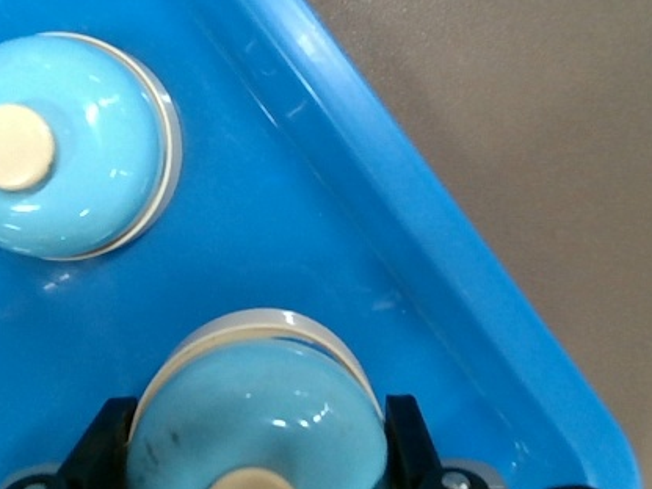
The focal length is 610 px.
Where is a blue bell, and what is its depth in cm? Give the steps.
Location: (259, 447)
Edge pixels: (127, 441), (386, 441)
Apparent size = 386 - 127 = 259 px
True size ≈ 5.5 cm
Depth = focal length × true size / apparent size = 610 × 5.5 / 259 = 13.0 cm
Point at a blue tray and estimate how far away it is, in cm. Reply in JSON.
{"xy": [422, 213], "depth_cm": 15.2}
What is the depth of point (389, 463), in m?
0.132
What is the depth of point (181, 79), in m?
0.180
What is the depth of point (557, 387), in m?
0.155
